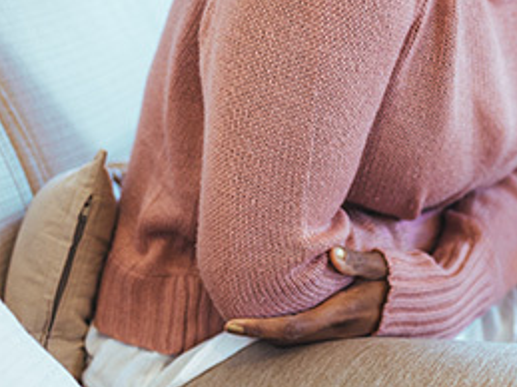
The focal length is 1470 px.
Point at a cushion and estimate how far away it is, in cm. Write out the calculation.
Position in the image: (62, 260)
Edges: (48, 352), (100, 150)
Size in the image = √((100 − 48)² + (352 − 150)²) = 209 px
True size ≈ 25.9 cm
Depth = focal length × true size ÷ size in the image = 1470 × 25.9 ÷ 209 = 182.2 cm
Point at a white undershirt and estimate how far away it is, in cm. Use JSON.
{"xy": [170, 374], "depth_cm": 179.5}
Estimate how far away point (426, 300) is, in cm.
187.5
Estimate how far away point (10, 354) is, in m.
1.46
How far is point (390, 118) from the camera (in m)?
1.78
